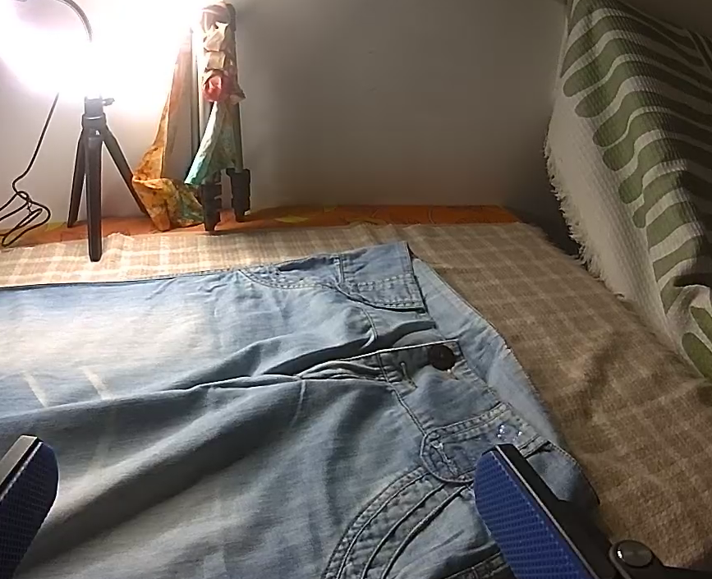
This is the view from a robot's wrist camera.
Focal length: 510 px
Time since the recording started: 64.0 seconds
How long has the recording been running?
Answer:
The recording has been running for 64.0 seconds.
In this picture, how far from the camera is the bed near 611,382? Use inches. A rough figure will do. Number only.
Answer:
18
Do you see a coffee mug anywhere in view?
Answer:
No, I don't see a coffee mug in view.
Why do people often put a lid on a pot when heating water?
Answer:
A lid keeps the heat in, so the water boils sooner.
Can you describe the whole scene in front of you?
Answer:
A pair of light blue jeans is laid out on a beige checked cloth, with my gripper's jaws at the bottom of the view. Behind it, a bright light shines near a small black tripod, beside a taller dark stand draped with colourful fabric. On the right is a pale textile with a green wavy pattern, and a plain wall fills the background.
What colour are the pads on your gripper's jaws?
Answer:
The pads on my gripper's jaws are blue.
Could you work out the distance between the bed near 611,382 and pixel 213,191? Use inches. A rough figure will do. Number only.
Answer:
20
